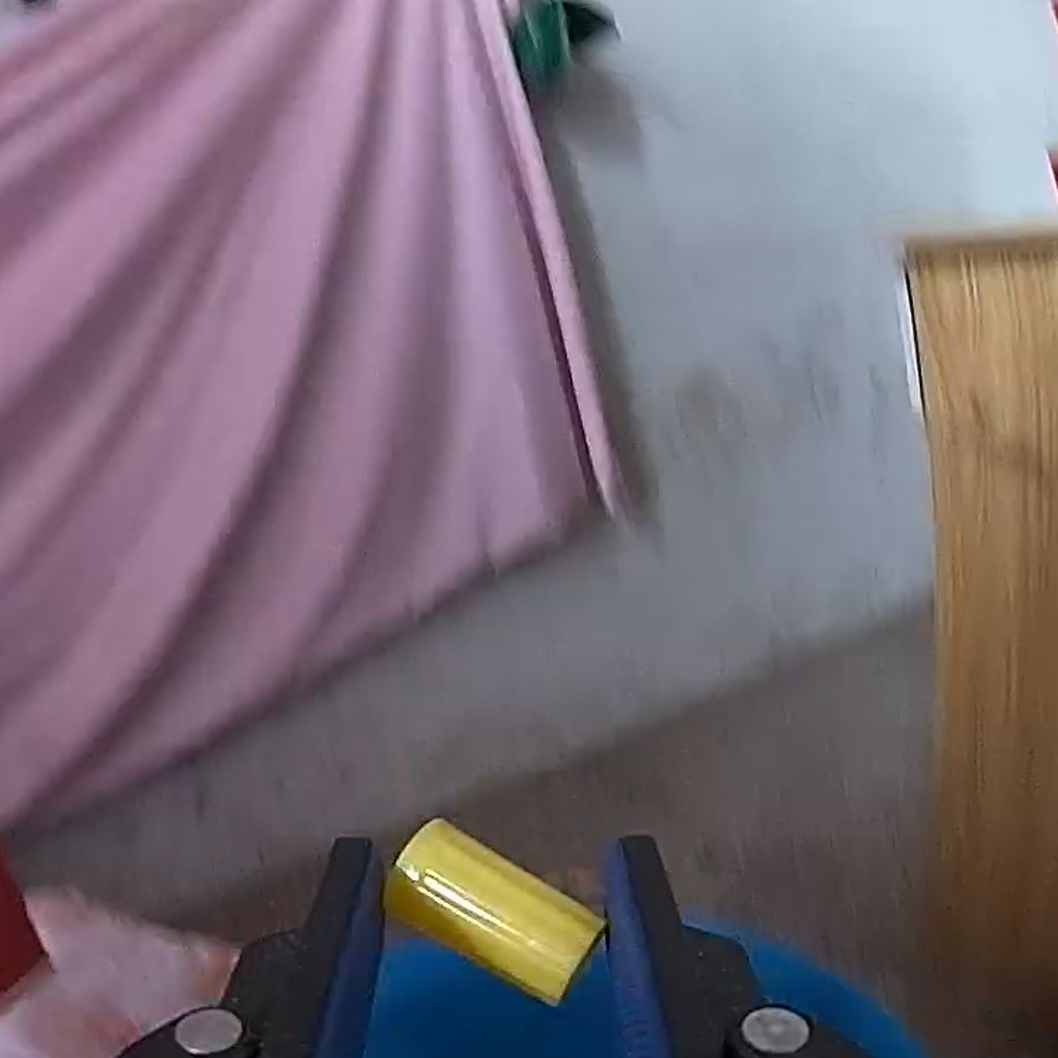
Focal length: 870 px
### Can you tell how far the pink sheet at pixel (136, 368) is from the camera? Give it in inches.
37.7 inches

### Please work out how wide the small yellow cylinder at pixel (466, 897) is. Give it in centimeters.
1.4 centimeters

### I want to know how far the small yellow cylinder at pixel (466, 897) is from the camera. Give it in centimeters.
11.0 centimeters

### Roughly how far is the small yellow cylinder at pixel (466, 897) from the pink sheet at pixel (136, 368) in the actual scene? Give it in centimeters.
102.1 centimeters

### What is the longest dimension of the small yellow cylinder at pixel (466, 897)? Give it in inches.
1.1 inches

